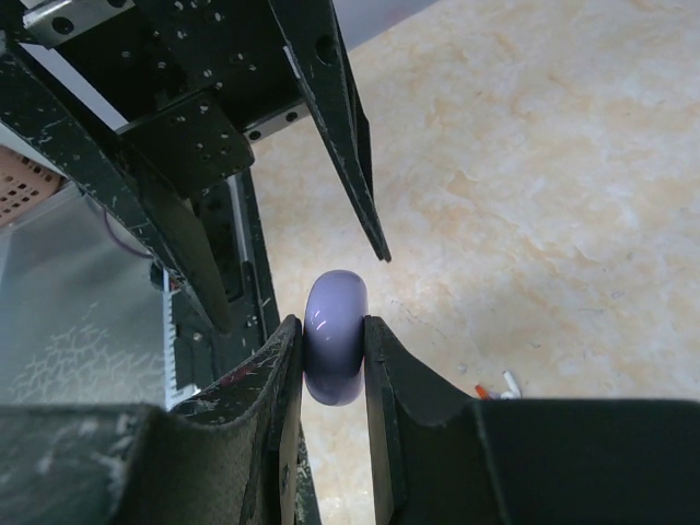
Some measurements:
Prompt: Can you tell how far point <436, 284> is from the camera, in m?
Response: 0.430m

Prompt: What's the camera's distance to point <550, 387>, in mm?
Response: 350mm

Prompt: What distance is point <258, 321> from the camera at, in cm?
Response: 49.5cm

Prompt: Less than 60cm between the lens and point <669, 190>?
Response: yes

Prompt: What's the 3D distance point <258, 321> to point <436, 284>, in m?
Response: 0.208m

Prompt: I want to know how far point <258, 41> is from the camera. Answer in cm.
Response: 16.2cm

